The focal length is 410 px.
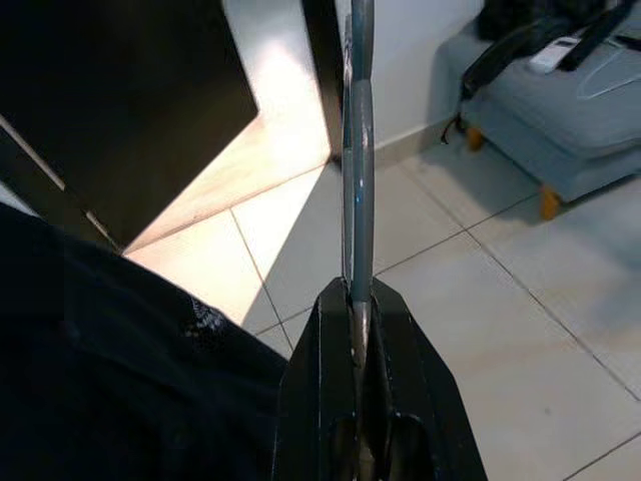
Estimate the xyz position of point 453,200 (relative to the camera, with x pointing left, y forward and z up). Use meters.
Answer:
(-0.372, 1.125, 0.100)

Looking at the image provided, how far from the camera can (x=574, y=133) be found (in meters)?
0.814

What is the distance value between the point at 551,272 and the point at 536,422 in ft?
1.120

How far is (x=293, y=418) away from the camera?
2.52 inches

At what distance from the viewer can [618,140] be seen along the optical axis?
2.531 feet

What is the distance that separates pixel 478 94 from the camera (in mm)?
1060

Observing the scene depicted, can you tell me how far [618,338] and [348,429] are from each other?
100.3 cm

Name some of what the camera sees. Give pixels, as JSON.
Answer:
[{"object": "hanger", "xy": [358, 150]}]

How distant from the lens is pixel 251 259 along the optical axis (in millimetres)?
1138

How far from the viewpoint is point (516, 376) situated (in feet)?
2.712

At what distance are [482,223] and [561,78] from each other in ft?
1.237

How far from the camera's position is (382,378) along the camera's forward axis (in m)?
0.072

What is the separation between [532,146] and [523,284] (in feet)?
1.053

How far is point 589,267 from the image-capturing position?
0.928 metres

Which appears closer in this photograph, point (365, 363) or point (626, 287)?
point (365, 363)

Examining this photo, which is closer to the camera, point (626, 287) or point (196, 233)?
point (626, 287)

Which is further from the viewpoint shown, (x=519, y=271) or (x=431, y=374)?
(x=519, y=271)

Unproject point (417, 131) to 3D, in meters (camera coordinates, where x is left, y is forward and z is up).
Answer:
(-0.285, 1.178, 0.305)
